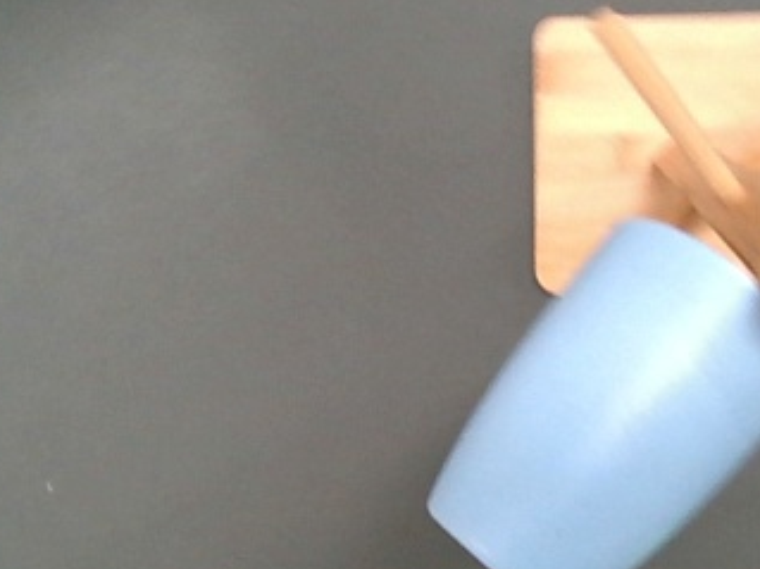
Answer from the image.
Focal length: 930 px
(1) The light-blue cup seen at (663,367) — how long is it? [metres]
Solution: 0.113 m or so.
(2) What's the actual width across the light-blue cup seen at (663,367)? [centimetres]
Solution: About 7.2 cm, judging by the image.
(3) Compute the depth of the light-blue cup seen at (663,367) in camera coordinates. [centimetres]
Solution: 25.4 cm from the camera.
